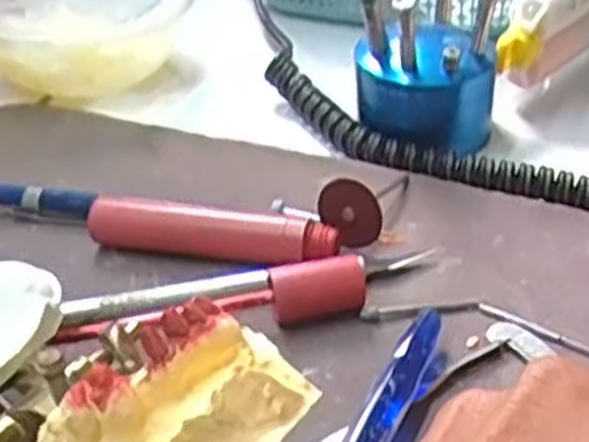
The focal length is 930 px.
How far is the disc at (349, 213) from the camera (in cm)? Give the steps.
Endpoints: (349, 178), (349, 248)
Actual size ≈ 2.5 cm
Size in the image = 248 - 178 = 70 px
Depth = focal length · actual size / size in the image = 930 · 2.5 / 70 = 33.2 cm
